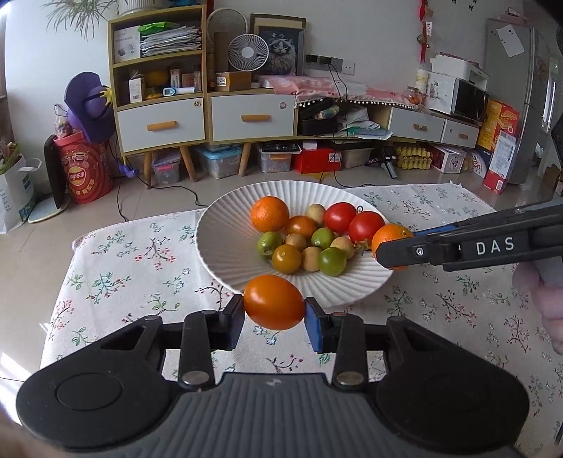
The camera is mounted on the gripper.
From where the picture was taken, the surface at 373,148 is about 51 in away.
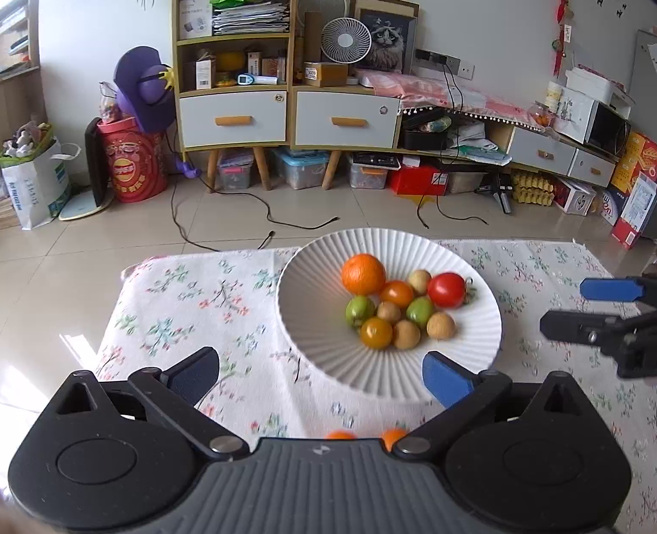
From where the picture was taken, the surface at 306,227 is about 40 in away.
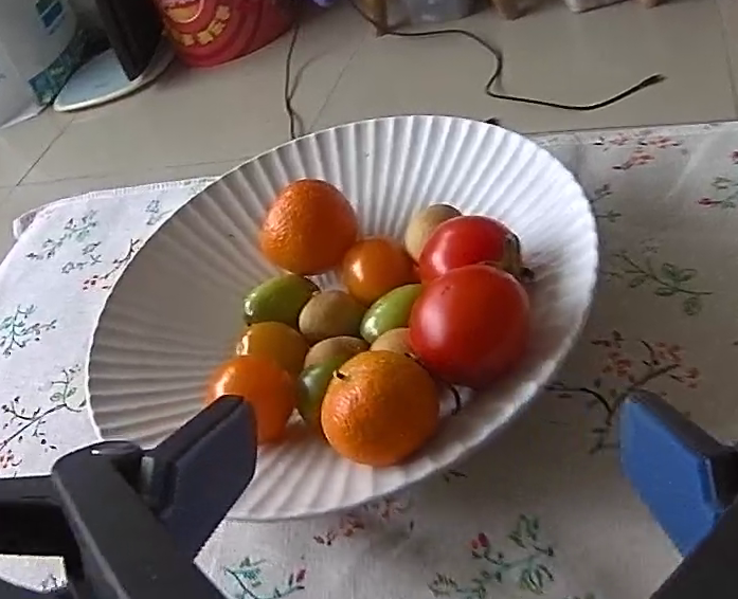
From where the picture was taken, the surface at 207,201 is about 15 in away.
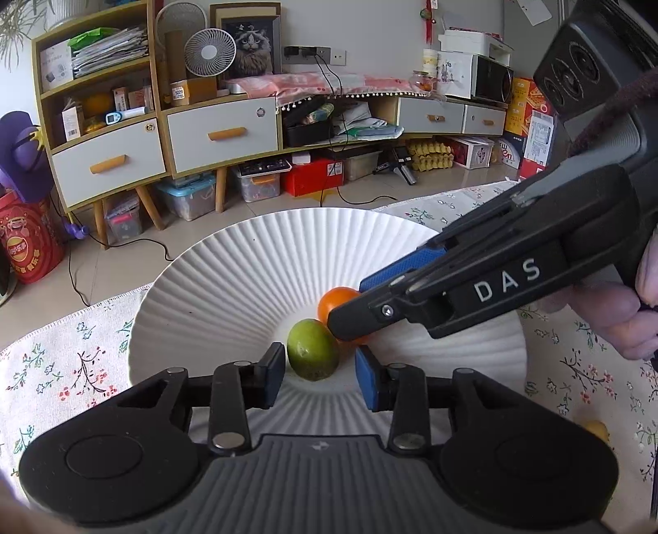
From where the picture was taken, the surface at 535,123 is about 51 in away.
